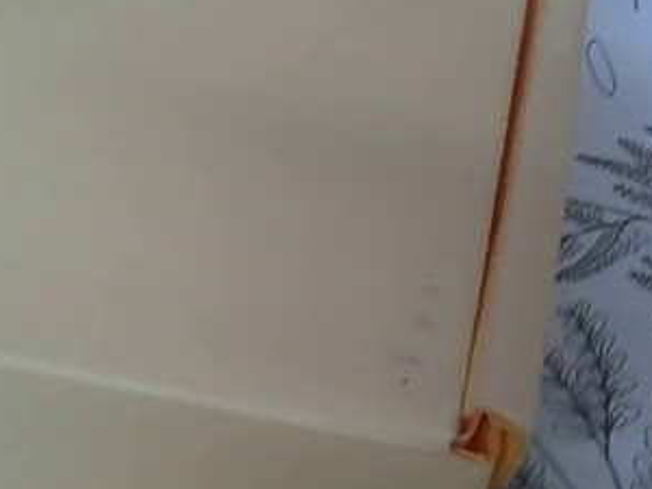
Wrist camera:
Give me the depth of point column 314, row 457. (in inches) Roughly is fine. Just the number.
3

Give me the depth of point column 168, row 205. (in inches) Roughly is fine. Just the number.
3

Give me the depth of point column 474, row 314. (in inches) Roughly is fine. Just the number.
3

